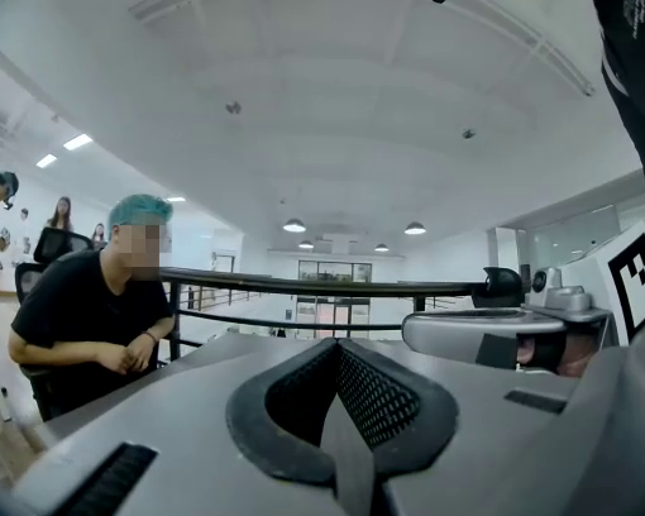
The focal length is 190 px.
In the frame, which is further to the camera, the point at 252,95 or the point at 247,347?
the point at 252,95

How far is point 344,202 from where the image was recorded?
5530 millimetres

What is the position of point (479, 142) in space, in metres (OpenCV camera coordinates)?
(3.038, -2.224, 2.642)

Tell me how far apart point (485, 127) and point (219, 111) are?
4.632 meters

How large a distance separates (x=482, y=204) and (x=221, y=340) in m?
5.155

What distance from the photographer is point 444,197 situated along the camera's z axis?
15.172 feet

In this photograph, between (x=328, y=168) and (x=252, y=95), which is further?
(x=328, y=168)

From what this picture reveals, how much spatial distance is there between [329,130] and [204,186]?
2.533m

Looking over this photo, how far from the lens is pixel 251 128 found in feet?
9.637

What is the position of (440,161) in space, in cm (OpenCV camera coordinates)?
(255.7, -209.2, 341.9)

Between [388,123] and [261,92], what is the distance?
2170 mm

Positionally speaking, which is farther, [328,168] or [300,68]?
[328,168]

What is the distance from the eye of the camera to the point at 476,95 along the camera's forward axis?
5.841 feet

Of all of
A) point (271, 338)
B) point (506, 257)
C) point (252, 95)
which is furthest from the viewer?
point (506, 257)

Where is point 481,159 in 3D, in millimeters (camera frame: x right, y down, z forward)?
(3433, -2103, 3068)

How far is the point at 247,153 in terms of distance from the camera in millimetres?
3574

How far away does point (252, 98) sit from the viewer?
7.644 ft

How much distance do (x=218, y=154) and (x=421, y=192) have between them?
4.920 metres

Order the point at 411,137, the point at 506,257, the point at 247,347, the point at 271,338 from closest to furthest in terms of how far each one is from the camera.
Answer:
the point at 247,347
the point at 271,338
the point at 411,137
the point at 506,257

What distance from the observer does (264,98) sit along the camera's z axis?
92.92 inches

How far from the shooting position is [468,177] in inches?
145.00

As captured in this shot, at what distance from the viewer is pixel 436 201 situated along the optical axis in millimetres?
4884

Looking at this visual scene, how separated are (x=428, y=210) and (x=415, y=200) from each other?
0.754 m
